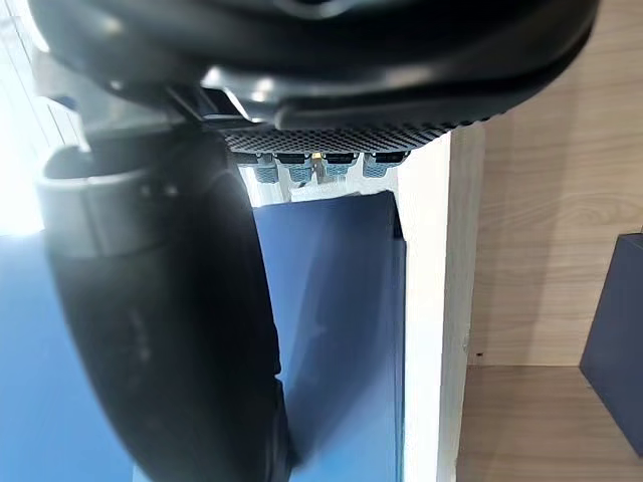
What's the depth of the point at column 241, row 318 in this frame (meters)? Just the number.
0.065
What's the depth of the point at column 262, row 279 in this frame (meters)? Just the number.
0.075
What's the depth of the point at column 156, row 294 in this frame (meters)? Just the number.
0.051
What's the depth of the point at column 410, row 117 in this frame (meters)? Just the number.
0.062
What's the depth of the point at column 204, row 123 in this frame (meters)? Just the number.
0.061
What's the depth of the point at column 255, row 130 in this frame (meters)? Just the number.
0.068
